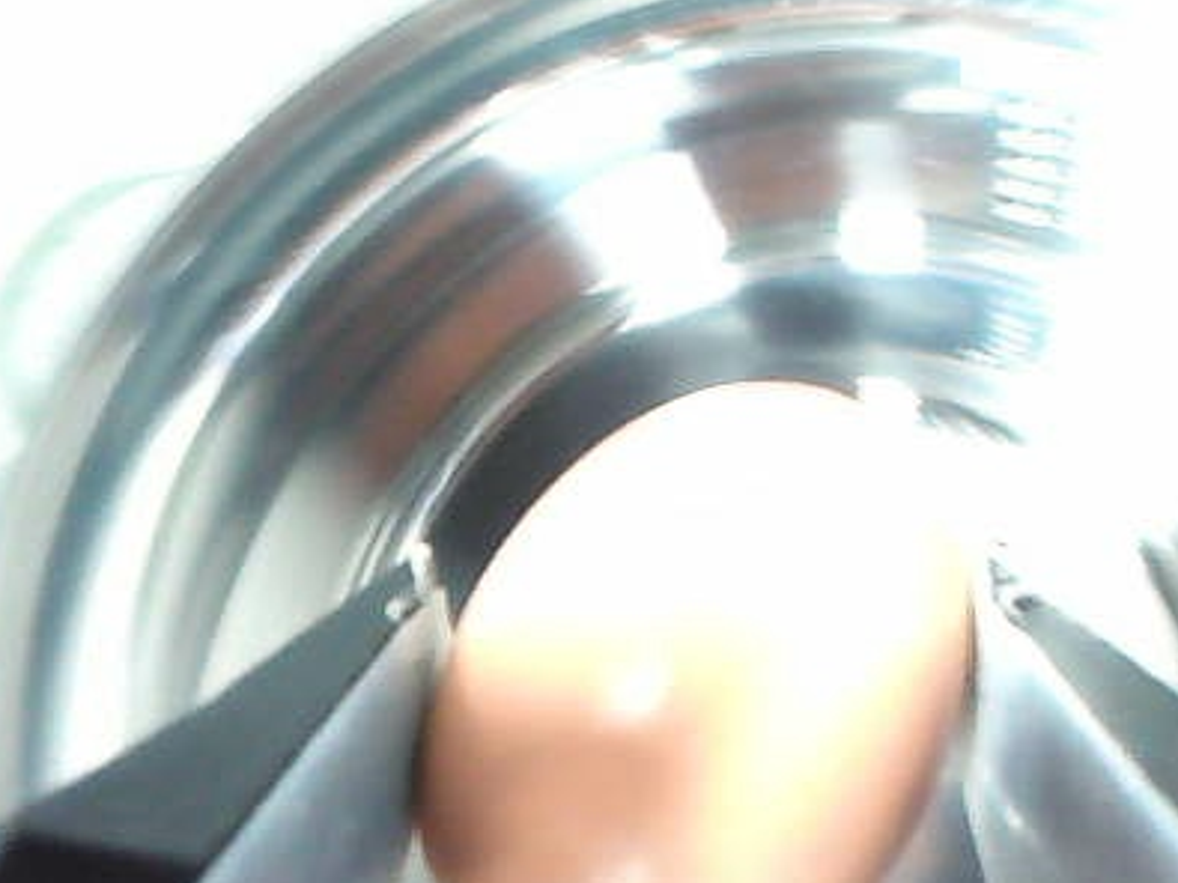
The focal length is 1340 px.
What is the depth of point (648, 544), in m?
0.111
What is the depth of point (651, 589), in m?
0.107
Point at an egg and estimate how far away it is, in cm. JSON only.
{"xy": [705, 657], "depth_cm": 10.3}
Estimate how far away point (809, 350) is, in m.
0.254
